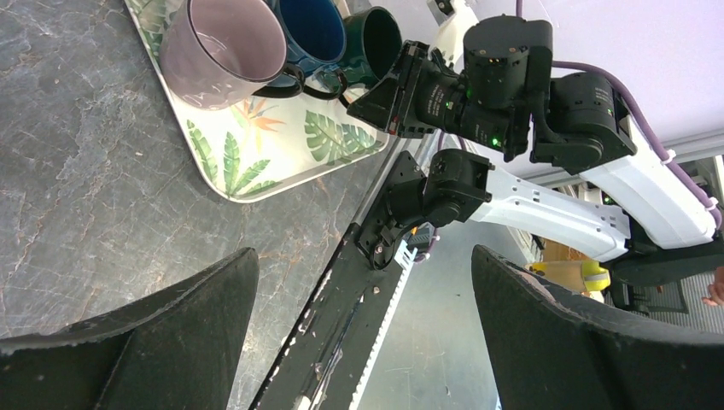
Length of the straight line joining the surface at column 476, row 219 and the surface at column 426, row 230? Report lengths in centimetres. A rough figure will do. 13
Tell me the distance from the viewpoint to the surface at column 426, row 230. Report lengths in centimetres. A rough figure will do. 59
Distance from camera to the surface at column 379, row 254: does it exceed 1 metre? nope
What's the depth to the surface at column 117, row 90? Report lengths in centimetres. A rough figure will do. 31
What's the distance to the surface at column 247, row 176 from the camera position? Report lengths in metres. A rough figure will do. 0.38
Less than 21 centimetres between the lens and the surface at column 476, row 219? nope
